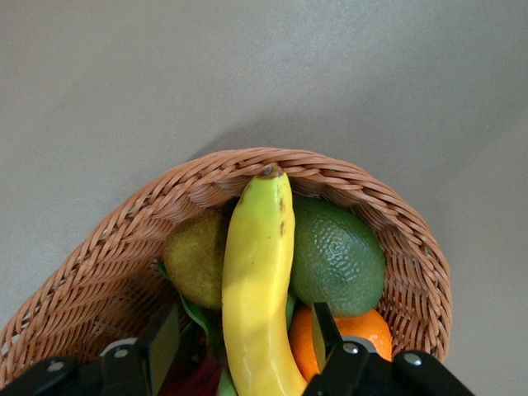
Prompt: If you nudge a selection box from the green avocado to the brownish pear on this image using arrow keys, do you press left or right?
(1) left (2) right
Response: (1) left

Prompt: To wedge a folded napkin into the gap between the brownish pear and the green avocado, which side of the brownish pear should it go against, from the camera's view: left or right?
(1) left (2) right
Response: (2) right

